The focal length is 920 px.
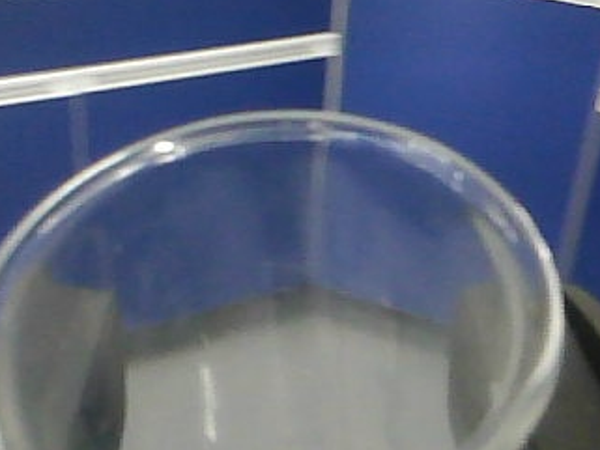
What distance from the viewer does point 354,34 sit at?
1313 mm

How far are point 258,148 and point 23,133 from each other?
3.719ft

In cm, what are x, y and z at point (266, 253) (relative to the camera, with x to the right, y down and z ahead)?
(-0.4, 0.4, 12.3)

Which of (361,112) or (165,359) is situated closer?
(165,359)

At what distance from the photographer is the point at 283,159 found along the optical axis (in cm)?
11.8

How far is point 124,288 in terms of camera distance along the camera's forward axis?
0.11 metres

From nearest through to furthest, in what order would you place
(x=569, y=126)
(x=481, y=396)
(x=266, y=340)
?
(x=481, y=396) → (x=266, y=340) → (x=569, y=126)

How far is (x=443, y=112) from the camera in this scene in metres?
1.33

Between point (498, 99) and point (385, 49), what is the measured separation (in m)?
0.17

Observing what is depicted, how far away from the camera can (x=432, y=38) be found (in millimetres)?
1279

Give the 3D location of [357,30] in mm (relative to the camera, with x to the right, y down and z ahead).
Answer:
(84, -279, 1309)

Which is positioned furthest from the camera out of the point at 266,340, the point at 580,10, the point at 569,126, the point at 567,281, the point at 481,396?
the point at 567,281

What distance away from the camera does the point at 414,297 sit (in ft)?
0.37

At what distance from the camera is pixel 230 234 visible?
119 millimetres

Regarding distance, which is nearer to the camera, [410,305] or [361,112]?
[410,305]

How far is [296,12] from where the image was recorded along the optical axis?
1.28 meters

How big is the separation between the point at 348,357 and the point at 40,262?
4.0 centimetres

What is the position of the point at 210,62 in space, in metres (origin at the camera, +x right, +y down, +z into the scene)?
(-0.124, -0.224, 1.260)

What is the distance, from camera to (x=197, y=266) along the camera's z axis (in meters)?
0.12

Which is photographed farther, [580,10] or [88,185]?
[580,10]

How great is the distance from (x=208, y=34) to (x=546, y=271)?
1179mm
